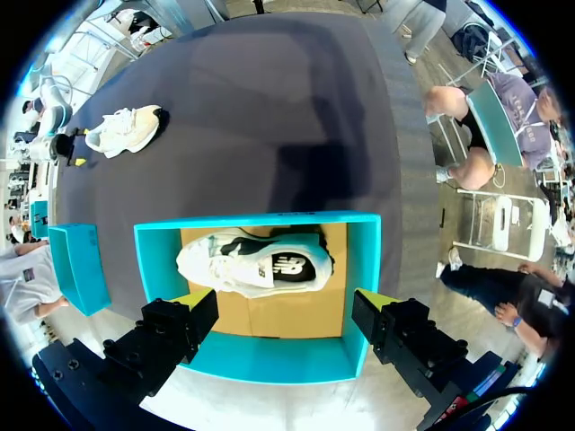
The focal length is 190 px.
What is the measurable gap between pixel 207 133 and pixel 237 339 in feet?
1.557

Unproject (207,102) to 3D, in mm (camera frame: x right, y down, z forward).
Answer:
(-184, -274, 355)

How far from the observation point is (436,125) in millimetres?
1008

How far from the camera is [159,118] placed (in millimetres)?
325

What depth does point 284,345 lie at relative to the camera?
35.7cm

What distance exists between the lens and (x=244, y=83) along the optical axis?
347 millimetres

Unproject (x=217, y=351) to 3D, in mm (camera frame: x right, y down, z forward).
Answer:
(-149, 288, 323)

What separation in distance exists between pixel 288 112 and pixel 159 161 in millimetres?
324

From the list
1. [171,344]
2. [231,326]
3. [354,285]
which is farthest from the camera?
[231,326]

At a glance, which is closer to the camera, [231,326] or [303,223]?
[303,223]

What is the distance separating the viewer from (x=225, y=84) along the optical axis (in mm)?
349

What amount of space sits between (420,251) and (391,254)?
0.084 meters

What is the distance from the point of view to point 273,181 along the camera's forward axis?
1.181ft

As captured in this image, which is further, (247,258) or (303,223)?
(247,258)

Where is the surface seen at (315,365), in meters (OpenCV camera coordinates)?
(0.058, 0.284, 0.287)

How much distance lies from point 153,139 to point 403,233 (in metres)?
0.641

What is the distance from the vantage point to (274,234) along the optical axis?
1.196 ft

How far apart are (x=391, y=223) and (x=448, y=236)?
1.318 metres

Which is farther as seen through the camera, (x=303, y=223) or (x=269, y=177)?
(x=269, y=177)

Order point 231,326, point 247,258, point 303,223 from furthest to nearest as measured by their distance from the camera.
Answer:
point 231,326 > point 247,258 > point 303,223

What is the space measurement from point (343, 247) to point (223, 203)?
0.838ft

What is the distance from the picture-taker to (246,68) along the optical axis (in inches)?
13.50

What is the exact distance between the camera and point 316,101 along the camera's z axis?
1.122ft
